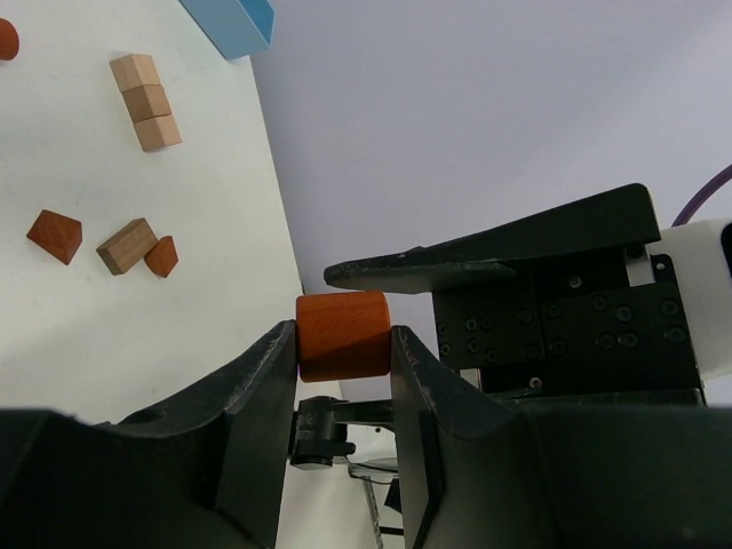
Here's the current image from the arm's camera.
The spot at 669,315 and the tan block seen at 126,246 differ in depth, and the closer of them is the spot at 669,315.
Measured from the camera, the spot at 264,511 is 9 cm away.
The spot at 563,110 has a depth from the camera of 65 cm.
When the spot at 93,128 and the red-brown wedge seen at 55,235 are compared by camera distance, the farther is the spot at 93,128.
